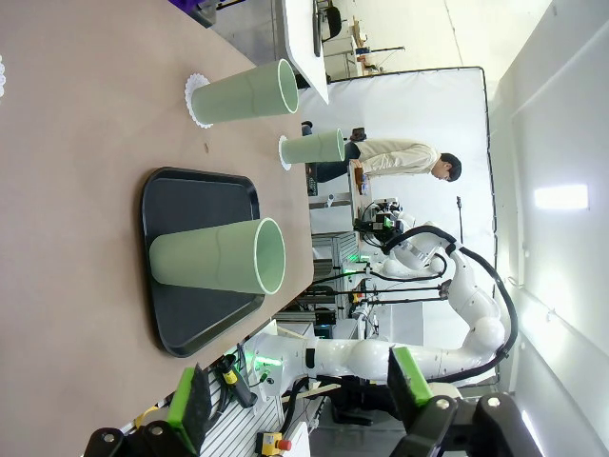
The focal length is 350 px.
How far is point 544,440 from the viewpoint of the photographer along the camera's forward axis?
94.23 inches

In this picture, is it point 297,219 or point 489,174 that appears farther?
point 489,174

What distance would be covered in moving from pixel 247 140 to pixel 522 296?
374.0 centimetres

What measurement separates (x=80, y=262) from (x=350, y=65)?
394.6 cm

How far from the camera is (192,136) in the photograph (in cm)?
52.9

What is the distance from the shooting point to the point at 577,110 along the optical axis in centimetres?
207.9

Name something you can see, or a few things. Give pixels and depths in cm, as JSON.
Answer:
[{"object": "tray cup", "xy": [220, 258], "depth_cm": 36.3}]

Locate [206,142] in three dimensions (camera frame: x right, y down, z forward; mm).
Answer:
(-162, -164, 576)

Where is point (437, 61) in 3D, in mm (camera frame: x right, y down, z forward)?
(1557, -1971, 3352)

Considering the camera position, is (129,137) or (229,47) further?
(229,47)

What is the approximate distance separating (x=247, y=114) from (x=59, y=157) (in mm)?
305

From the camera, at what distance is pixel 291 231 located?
40.73 inches

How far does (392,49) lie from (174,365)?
405.2cm

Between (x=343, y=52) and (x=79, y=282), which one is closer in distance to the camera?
(x=79, y=282)

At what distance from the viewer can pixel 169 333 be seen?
0.441 meters

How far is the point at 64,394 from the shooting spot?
258 millimetres

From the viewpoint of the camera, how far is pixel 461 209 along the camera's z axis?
10.395 ft

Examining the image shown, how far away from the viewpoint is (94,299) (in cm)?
32.0
